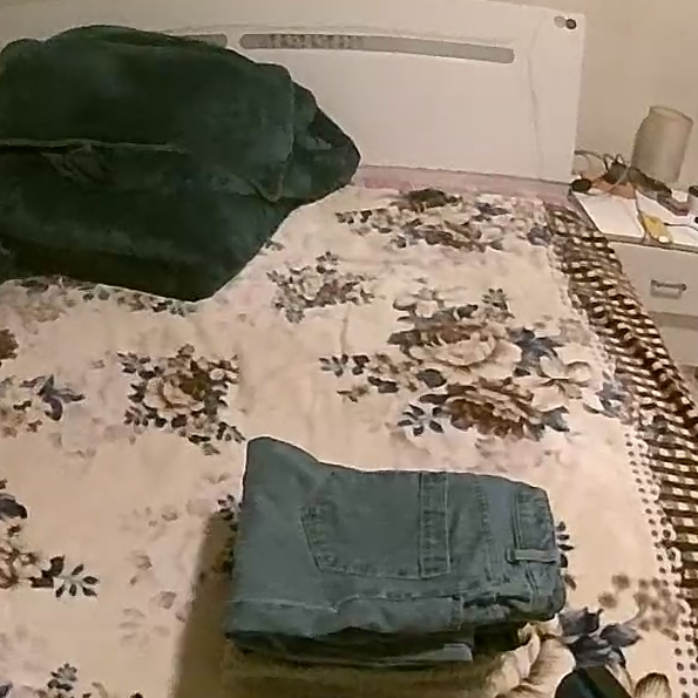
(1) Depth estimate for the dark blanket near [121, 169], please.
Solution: Looks like 46.6 in.
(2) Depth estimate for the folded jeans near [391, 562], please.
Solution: Looks like 25.3 in.
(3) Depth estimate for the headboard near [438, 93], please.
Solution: Looks like 57.6 in.
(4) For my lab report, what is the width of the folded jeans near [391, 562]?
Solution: I'd put it at 12.0 in.
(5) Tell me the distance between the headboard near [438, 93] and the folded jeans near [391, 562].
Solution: It comes to 50.3 in.
